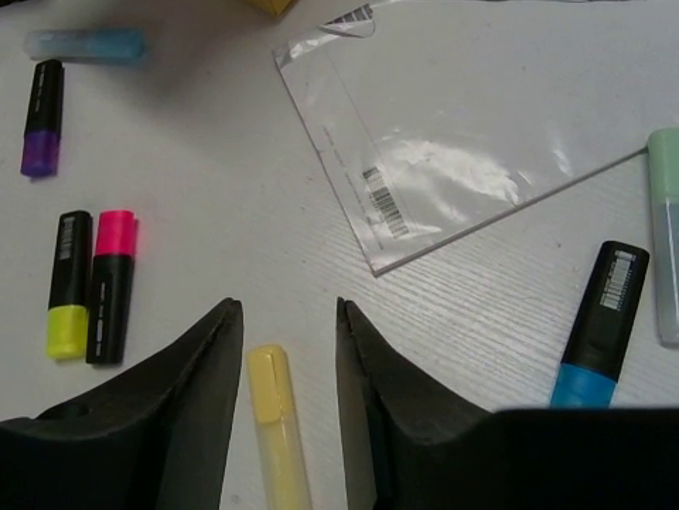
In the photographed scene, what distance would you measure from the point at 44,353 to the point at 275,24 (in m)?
0.293

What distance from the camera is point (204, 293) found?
360 millimetres

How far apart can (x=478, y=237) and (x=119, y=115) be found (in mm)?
289

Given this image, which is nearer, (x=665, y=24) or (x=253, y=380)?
(x=253, y=380)

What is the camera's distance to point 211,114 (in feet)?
1.329

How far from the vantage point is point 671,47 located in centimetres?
33.8

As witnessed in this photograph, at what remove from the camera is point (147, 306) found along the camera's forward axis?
36.7cm

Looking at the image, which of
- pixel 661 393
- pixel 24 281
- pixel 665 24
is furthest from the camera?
pixel 24 281

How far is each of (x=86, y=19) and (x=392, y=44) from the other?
0.912ft

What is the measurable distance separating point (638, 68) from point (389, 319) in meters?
0.212

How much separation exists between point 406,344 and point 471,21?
0.218 meters

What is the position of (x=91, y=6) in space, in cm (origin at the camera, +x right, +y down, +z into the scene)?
(-21.8, -21.8, 47.2)

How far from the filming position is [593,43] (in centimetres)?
34.9

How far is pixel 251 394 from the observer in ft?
1.063

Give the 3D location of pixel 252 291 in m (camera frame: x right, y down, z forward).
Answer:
(-0.056, 0.023, 0.354)

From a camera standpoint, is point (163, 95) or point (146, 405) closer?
point (146, 405)

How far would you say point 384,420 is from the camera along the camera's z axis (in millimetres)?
72

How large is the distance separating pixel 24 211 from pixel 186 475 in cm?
40.5

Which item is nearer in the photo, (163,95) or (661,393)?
(661,393)

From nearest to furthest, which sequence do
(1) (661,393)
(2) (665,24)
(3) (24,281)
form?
(1) (661,393)
(2) (665,24)
(3) (24,281)

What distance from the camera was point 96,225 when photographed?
0.397 metres

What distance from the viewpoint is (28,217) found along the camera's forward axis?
16.28 inches

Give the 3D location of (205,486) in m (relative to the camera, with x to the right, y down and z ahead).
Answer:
(-0.024, 0.042, 0.099)
